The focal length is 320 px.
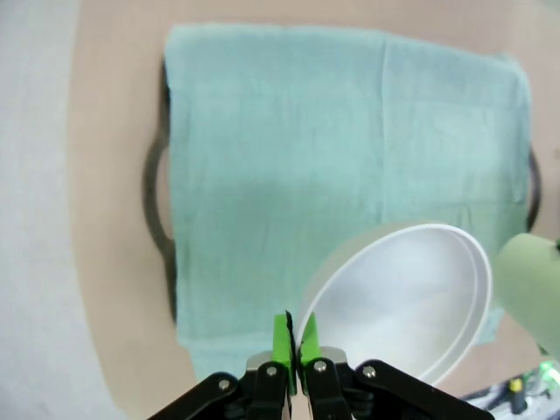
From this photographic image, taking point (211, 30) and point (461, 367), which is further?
point (461, 367)

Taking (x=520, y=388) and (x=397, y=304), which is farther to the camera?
(x=520, y=388)

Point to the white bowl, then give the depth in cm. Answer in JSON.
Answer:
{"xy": [403, 298], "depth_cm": 17.5}

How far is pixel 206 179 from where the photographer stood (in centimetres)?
28.7

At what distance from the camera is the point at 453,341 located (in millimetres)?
176

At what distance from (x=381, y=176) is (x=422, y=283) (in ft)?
0.516

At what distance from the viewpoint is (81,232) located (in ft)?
0.909

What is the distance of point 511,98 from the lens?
327mm

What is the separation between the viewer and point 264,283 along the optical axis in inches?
12.22

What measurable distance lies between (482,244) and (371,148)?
0.206 m

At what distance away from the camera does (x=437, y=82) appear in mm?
297

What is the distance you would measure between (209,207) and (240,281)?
7.8 cm

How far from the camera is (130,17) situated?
0.249m

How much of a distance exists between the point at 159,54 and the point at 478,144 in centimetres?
36.3

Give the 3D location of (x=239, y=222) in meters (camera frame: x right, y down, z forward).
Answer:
(-0.033, 0.006, 0.298)

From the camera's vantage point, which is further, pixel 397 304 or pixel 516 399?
pixel 516 399

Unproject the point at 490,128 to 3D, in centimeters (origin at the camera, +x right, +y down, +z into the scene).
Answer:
(26.6, -10.9, 31.8)

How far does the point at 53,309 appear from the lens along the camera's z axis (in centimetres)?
28.7
